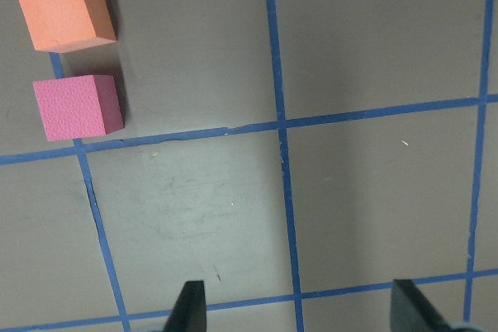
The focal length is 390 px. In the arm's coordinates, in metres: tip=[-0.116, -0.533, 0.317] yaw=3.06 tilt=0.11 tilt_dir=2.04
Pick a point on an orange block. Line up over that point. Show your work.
Orange block: at (61, 25)
Spot straight below the gripper: (270, 150)
Error right in the picture ≈ -0.196 m
Error up in the picture ≈ 0.136 m
Picture right, in the arm's axes = (cos(yaw), sin(yaw)) = (cos(3.06), sin(3.06)) = (-0.997, 0.082)
Picture up, in the arm's axes = (-sin(yaw), cos(yaw)) = (-0.082, -0.997)
Move = error right × picture right + error up × picture up = -0.196 × (-0.997, 0.082) + 0.136 × (-0.082, -0.997) = (0.184, -0.152) m
Target = tip + move = (-0.116, -0.533) + (0.184, -0.152) = (0.068, -0.685) m
Length of the move = √(0.184² + (-0.152)²) = 0.239 m
Lined up before moving (within 0.02 m)? 0.239 ≥ 0.02, so no
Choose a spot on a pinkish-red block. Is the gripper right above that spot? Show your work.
Pinkish-red block: at (78, 106)
Spot straight below the gripper: (270, 150)
Error right in the picture ≈ -0.193 m
Error up in the picture ≈ 0.061 m
Picture right, in the arm's axes = (cos(yaw), sin(yaw)) = (cos(3.06), sin(3.06)) = (-0.997, 0.082)
Picture up, in the arm's axes = (-sin(yaw), cos(yaw)) = (-0.082, -0.997)
Move = error right × picture right + error up × picture up = -0.193 × (-0.997, 0.082) + 0.061 × (-0.082, -0.997) = (0.187, -0.077) m
Target = tip + move = (-0.116, -0.533) + (0.187, -0.077) = (0.071, -0.610) m
Length of the move = √(0.187² + (-0.077)²) = 0.202 m
Lined up (within 0.02 m)? 0.202 ≥ 0.02, so no
